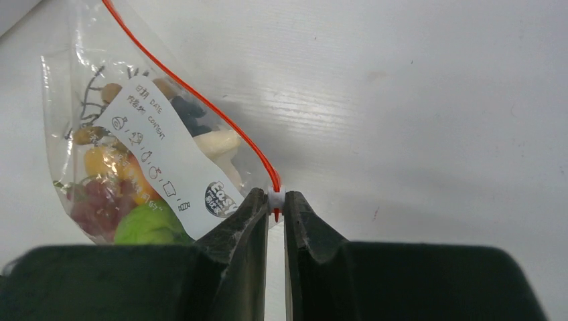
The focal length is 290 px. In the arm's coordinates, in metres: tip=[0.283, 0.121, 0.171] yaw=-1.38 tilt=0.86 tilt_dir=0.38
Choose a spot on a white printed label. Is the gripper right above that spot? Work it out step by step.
White printed label: at (195, 188)
Spot straight below the gripper: (276, 194)
Error right in the picture ~ -0.058 m
Error up in the picture ~ -0.002 m
Picture right, in the arm's axes = (cos(yaw), sin(yaw)) = (cos(-1.38), sin(-1.38)) = (0.190, -0.982)
Picture up, in the arm's axes = (-sin(yaw), cos(yaw)) = (0.982, 0.190)
Move = error right * picture right + error up * picture up = -0.058 * (0.190, -0.982) + (-0.002) * (0.982, 0.190) = (-0.013, 0.057) m
Goal = tip + move = (0.283, 0.121) + (-0.013, 0.057) = (0.270, 0.178) m
Distance to move = sqrt((-0.013)**2 + 0.057**2) = 0.058 m
Lined up (within 0.02 m)? 0.058 >= 0.02, so no
